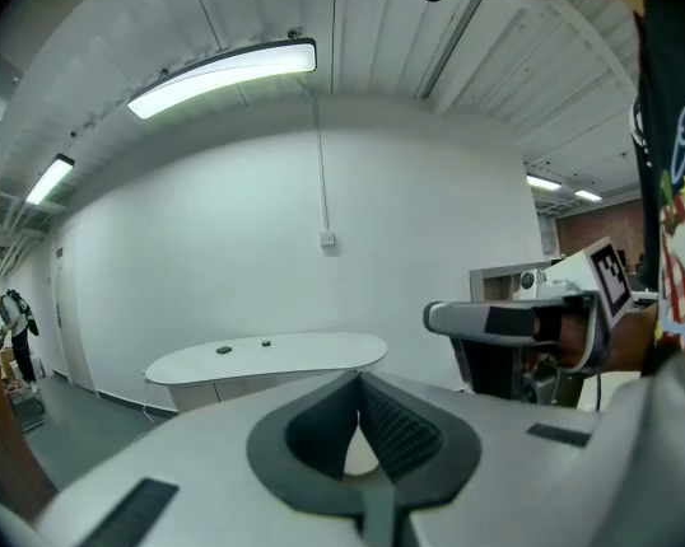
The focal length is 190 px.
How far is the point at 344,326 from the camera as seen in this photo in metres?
1.228

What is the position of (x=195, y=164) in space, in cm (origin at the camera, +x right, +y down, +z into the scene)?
(-119.3, -87.4, 123.4)

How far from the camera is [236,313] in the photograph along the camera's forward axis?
121.3cm

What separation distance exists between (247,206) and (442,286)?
1.472m

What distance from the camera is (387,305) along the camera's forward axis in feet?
4.060

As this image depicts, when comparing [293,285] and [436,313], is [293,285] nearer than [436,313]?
No

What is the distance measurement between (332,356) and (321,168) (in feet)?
3.918

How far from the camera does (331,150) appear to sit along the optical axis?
1257 millimetres

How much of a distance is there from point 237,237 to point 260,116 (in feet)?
3.368

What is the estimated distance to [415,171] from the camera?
1266mm

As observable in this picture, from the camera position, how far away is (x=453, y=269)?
125.5 centimetres

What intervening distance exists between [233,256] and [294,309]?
0.555 metres

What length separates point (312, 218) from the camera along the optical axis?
1.241 metres

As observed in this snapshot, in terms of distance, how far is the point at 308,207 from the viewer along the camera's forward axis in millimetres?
1242

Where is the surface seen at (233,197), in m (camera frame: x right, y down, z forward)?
(-0.778, -0.538, 1.233)

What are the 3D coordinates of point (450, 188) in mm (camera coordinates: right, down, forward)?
(811, -653, 1269)

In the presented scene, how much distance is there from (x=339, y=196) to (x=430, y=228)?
677 mm

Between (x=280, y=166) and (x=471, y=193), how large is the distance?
4.812 feet

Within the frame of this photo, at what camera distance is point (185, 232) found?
1219mm

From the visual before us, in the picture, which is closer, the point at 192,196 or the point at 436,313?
the point at 436,313

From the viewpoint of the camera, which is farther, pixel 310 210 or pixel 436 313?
pixel 310 210
